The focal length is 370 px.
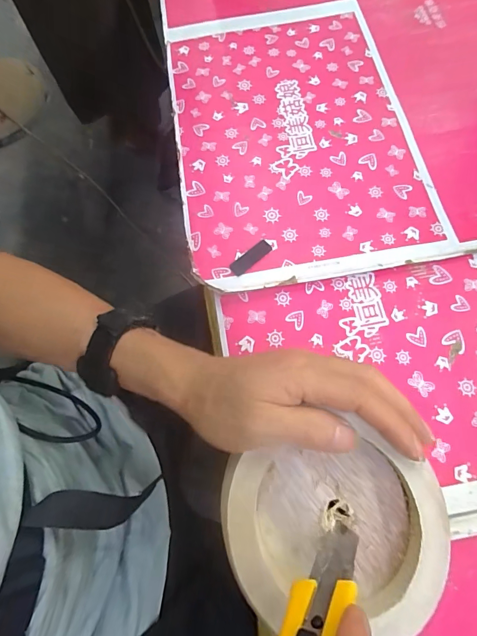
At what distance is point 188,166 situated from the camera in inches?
16.48

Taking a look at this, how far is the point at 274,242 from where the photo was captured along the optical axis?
1.266ft

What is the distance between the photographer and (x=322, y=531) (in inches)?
9.29

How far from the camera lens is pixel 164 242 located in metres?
1.177

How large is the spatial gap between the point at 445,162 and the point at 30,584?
1.750ft

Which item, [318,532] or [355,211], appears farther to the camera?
[355,211]

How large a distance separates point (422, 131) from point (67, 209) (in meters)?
1.163

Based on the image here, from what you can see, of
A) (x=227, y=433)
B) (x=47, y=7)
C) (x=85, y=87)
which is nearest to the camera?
(x=227, y=433)

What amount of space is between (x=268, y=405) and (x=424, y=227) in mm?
285

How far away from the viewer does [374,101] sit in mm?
419

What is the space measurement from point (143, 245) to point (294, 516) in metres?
1.083

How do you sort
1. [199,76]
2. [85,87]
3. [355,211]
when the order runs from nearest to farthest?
1. [355,211]
2. [199,76]
3. [85,87]

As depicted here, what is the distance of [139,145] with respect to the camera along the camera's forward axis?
1.094 m

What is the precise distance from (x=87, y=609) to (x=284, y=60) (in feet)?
2.040

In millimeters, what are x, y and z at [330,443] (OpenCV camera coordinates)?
(53, 68, 221)

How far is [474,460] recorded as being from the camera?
0.339 m

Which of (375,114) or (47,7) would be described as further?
(47,7)

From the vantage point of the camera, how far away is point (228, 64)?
45.1cm

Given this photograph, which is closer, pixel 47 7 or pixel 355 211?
pixel 355 211

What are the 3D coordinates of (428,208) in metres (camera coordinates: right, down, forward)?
(0.209, -0.123, 0.382)

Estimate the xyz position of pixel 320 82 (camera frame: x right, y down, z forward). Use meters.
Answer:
(0.108, -0.312, 0.434)

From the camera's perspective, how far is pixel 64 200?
1.219 meters

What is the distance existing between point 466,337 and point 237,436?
0.867 feet
